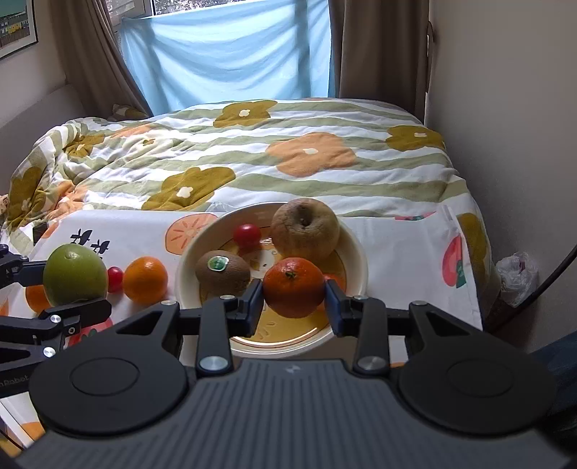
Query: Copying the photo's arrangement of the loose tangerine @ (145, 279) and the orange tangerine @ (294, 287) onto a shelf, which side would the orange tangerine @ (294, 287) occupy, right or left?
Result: Right.
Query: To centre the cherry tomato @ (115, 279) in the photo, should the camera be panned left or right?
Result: Left.
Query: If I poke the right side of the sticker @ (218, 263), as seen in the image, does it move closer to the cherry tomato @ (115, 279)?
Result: Yes.
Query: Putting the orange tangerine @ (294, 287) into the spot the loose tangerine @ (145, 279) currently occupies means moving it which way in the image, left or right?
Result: Left.
